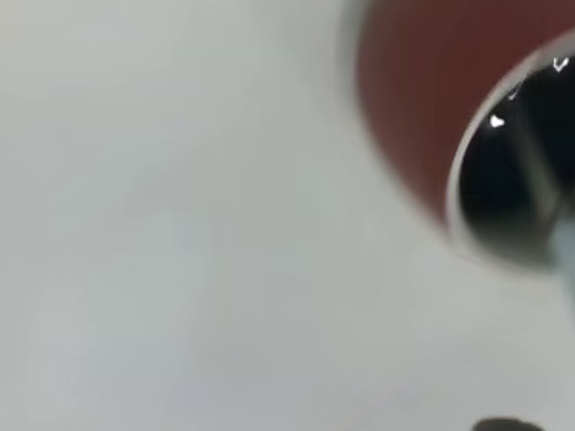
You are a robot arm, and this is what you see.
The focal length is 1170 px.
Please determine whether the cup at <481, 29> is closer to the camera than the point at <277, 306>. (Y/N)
Y
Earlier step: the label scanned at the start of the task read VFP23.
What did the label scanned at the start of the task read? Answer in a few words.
It read VFP23.
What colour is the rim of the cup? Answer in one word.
White
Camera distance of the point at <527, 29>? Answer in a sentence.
I'd estimate 34.6 cm.
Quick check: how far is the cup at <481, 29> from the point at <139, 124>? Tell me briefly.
~12.4 cm
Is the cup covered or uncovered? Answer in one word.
Uncovered
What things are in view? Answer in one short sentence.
A cup on a plain surface, a blurry pale object at the cup's right side, and a dark rounded shape at the bottom edge.
